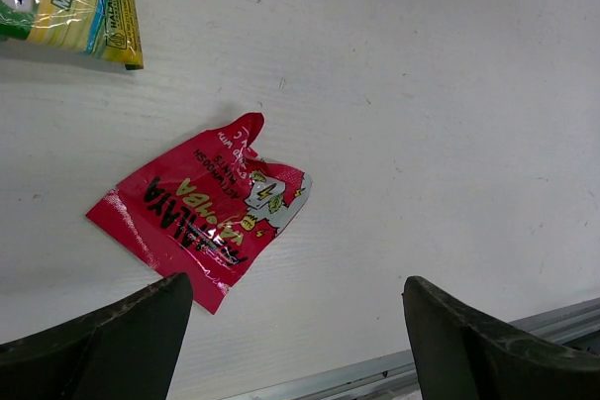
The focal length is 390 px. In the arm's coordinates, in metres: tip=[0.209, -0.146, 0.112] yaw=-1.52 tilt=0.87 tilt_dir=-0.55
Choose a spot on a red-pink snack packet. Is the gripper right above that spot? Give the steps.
Red-pink snack packet: at (203, 208)
Spot straight below the gripper: (212, 241)
Gap right in the image ~ -0.006 m
Gap up in the image ~ 0.019 m
Image right, in the arm's axes = (cos(yaw), sin(yaw)) = (cos(-1.52), sin(-1.52)) = (0.051, -0.999)
Image up, in the arm's axes = (-sin(yaw), cos(yaw)) = (0.999, 0.051)
Move = gap right * image right + gap up * image up = -0.006 * (0.051, -0.999) + 0.019 * (0.999, 0.051) = (0.019, 0.007) m
New position = tip + move = (0.209, -0.146) + (0.019, 0.007) = (0.228, -0.139) m
Distance to move = sqrt(0.019**2 + 0.007**2) = 0.02025 m
Lined up (within 0.02 m)? 0.02025 >= 0.02, so no
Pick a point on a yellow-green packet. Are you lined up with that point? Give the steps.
Yellow-green packet: at (95, 27)
Spot straight below the gripper: (212, 241)
Gap right in the image ~ -0.053 m
Gap up in the image ~ 0.101 m
Image right, in the arm's axes = (cos(yaw), sin(yaw)) = (cos(-1.52), sin(-1.52)) = (0.051, -0.999)
Image up, in the arm's axes = (-sin(yaw), cos(yaw)) = (0.999, 0.051)
Move = gap right * image right + gap up * image up = -0.053 * (0.051, -0.999) + 0.101 * (0.999, 0.051) = (0.098, 0.058) m
New position = tip + move = (0.209, -0.146) + (0.098, 0.058) = (0.307, -0.088) m
Distance to move = sqrt(0.098**2 + 0.058**2) = 0.114 m
Lined up (within 0.02 m)? 0.114 >= 0.02, so no
